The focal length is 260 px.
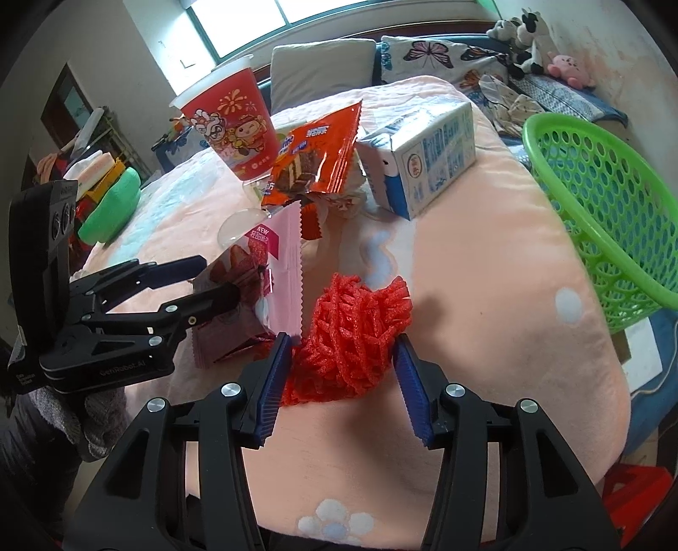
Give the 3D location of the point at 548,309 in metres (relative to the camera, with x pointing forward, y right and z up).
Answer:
(0.118, 0.124, -0.022)

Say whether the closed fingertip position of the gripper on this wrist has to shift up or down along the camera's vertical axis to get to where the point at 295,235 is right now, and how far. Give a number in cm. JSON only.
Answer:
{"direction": "up", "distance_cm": 5.6}

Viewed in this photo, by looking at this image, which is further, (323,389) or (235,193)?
(235,193)

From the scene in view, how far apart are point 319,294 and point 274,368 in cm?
9.5

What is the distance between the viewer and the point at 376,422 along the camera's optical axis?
12.0cm

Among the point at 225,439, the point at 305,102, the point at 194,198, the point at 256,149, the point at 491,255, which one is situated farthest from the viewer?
the point at 305,102

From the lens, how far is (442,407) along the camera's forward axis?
0.229 feet

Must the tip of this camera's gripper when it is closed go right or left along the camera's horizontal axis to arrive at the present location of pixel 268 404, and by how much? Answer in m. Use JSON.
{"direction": "left", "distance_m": 0.026}

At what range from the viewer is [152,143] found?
1.343 metres

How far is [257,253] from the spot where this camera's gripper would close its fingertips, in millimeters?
69

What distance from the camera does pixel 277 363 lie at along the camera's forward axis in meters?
0.095

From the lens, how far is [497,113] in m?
0.709

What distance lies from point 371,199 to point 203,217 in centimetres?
24.6

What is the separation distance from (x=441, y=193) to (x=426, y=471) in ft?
0.660

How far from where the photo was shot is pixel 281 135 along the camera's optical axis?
0.901 feet

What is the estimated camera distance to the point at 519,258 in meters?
0.144

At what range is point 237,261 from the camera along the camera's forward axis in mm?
150

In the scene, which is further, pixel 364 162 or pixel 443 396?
pixel 364 162

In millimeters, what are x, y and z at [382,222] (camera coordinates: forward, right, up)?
(205, 33, 41)

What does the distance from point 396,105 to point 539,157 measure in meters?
0.283

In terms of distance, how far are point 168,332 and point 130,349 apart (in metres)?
0.025

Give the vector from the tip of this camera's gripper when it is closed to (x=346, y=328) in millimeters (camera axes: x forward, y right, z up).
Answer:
(-21, 1, 13)

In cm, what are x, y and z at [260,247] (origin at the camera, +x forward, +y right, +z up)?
(14.1, -4.5, 1.5)

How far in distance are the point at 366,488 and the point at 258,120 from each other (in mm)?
282

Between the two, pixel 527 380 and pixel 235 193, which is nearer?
pixel 527 380

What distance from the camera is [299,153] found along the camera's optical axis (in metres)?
0.174

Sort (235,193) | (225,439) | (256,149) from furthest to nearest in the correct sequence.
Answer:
(235,193), (256,149), (225,439)
